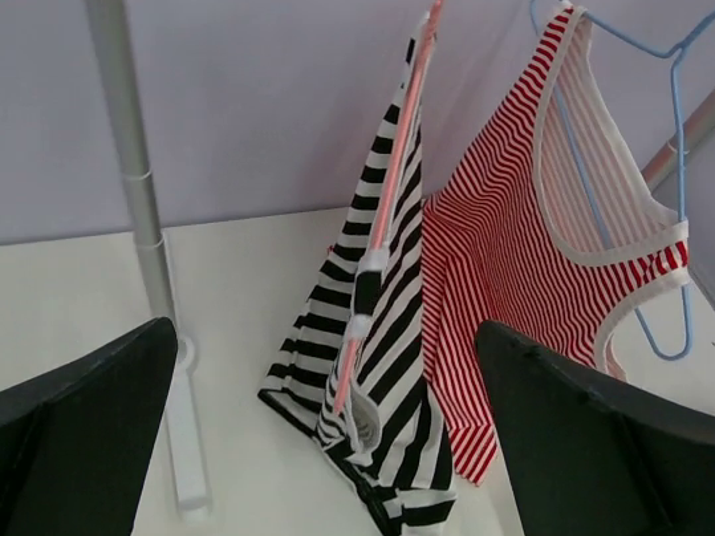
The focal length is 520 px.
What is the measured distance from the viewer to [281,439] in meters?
0.598

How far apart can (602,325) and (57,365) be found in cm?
59.0

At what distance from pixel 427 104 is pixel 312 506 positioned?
50.4 centimetres

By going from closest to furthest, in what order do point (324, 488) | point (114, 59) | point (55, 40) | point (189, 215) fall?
point (114, 59) → point (55, 40) → point (324, 488) → point (189, 215)

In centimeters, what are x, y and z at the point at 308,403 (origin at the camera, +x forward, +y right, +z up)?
(62.0, -5.9, -16.3)

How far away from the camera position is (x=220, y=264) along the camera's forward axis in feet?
2.327

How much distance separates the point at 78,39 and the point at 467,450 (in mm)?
606

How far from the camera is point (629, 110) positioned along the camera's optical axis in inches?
31.65

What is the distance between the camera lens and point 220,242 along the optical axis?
28.71 inches

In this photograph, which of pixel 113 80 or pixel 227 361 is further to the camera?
pixel 227 361

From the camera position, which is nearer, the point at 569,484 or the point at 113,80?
the point at 569,484

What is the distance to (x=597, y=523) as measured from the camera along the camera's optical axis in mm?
85

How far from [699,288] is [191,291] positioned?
787 mm

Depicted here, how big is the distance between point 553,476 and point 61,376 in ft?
0.316

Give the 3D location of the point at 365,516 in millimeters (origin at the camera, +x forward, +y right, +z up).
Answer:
(570, 8, -274)

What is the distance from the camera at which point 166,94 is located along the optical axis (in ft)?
1.779

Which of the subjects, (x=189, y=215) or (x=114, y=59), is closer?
(x=114, y=59)

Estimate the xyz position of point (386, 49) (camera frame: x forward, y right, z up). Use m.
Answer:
(0.577, 0.032, 0.245)

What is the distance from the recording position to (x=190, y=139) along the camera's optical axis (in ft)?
1.987

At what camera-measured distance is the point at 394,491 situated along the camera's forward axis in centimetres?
57.0

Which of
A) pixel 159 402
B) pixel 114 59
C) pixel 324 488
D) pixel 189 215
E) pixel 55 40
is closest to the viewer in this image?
pixel 159 402

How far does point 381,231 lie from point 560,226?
276mm

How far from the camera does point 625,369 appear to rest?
0.734 meters
